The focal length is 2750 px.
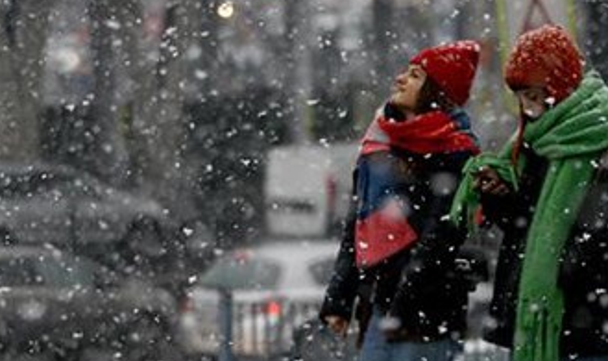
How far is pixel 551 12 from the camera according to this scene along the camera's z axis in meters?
16.6

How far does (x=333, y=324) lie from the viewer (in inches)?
356

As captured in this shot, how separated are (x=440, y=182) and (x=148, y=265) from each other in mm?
27283

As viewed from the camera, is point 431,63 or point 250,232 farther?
point 250,232

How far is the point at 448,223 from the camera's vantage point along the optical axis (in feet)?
29.1

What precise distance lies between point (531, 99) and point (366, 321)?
942mm

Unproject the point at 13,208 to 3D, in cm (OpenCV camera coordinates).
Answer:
(-380, 36, 3606)

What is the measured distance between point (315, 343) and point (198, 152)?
3014 cm

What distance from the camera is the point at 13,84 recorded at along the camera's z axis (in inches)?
1661

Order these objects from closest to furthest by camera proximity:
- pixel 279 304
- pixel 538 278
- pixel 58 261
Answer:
pixel 538 278 < pixel 279 304 < pixel 58 261

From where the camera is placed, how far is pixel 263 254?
30.5 meters

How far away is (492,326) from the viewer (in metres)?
8.94

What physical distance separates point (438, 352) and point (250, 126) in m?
38.6

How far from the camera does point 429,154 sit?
8957mm

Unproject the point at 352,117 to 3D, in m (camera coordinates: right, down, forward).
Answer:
(0.82, -1.07, 46.73)

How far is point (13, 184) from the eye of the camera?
3632 centimetres

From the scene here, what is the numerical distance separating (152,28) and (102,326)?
1760 centimetres

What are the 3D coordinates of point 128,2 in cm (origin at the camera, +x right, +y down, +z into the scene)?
(-280, -283, 4384)

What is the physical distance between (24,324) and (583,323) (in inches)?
749

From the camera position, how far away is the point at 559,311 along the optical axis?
28.4 feet

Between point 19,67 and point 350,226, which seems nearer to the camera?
point 350,226

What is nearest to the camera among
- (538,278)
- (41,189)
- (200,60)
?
(538,278)

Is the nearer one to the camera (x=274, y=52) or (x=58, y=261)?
(x=58, y=261)
